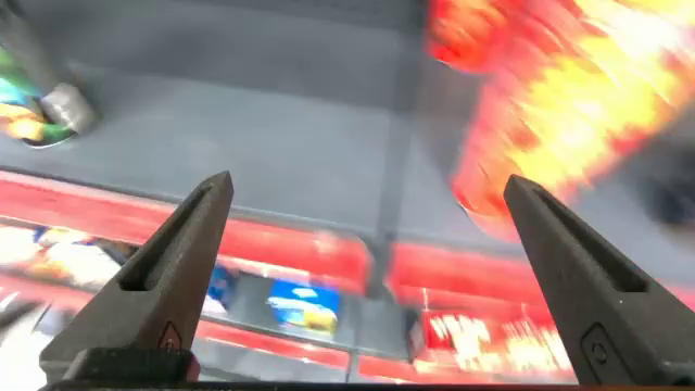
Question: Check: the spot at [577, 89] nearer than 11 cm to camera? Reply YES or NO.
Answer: NO

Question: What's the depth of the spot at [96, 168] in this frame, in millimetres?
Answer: About 274 mm

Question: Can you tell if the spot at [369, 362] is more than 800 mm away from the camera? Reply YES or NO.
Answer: NO

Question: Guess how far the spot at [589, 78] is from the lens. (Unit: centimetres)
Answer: About 16.5 cm

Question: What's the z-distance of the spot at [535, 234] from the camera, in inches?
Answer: About 4.2 in

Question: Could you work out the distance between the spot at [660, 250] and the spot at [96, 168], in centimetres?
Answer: About 42.3 cm

